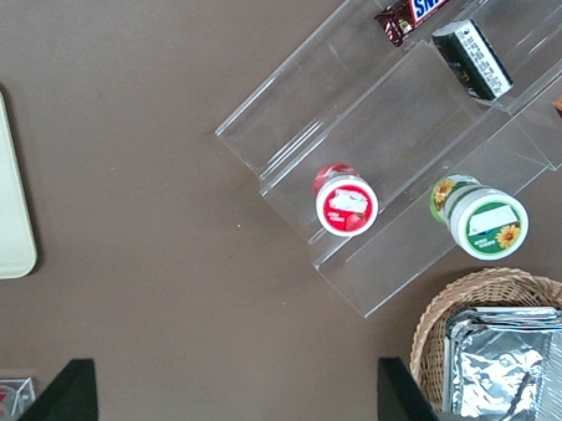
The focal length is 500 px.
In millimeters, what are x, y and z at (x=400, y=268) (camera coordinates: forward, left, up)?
(573, -138, -67)

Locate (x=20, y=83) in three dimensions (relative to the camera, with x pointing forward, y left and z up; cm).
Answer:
(56.1, 30.0, 14.6)

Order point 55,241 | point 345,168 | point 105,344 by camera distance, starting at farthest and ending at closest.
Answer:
1. point 105,344
2. point 55,241
3. point 345,168

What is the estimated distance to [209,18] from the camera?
1.764ft

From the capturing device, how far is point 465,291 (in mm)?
600

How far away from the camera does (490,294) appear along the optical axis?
0.623 m

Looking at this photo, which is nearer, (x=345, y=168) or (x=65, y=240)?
(x=345, y=168)

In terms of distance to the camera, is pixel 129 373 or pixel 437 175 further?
pixel 129 373

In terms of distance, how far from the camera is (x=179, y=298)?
64.2 centimetres

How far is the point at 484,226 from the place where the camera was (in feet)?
1.234

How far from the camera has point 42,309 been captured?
0.648 m

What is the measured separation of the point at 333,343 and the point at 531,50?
42.4cm

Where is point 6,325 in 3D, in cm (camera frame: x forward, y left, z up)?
(65.8, 36.4, -15.3)

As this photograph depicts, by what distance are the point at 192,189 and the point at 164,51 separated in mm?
163

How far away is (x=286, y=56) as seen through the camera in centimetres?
54.9

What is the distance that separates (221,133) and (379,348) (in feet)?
1.165

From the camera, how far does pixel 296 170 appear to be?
0.568 m

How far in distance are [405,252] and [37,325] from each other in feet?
1.590

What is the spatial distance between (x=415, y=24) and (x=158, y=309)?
459 millimetres

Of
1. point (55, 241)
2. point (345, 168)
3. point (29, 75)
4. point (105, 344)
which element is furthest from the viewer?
point (105, 344)

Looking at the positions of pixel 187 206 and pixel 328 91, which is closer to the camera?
pixel 328 91

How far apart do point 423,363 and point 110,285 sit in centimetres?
41.7

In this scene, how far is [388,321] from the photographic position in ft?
2.145
